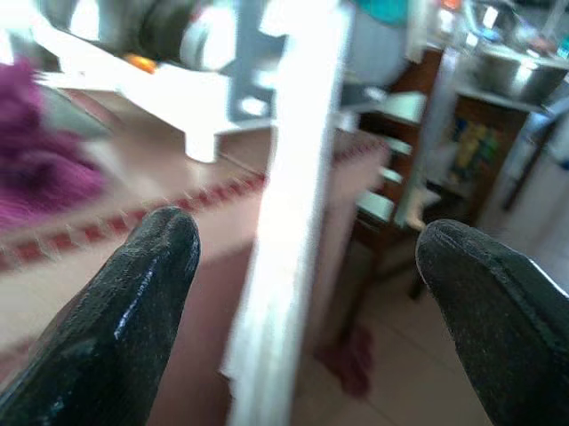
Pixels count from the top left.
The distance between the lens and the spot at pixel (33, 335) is 29 centimeters.
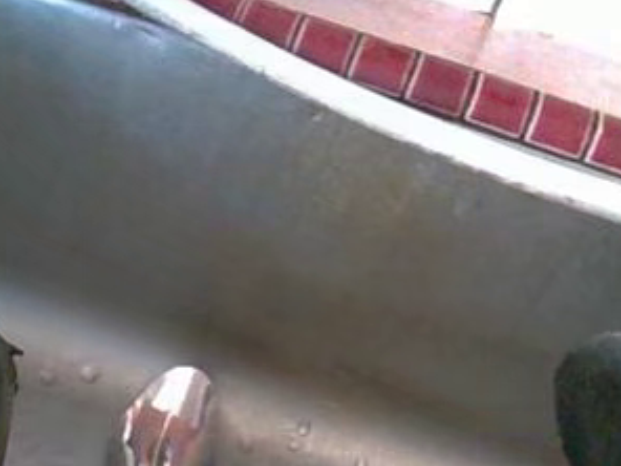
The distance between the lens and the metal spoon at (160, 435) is 30 centimeters.
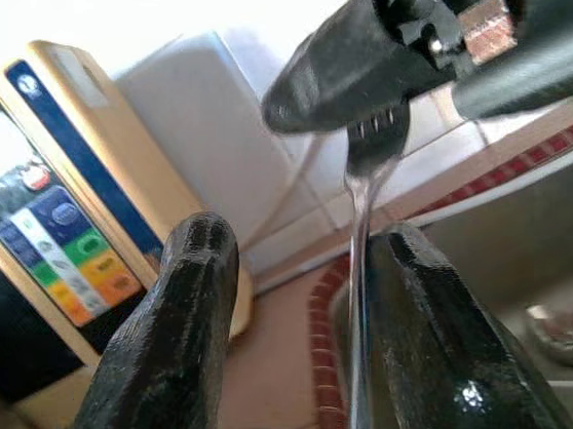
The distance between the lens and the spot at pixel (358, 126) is 13 centimeters.
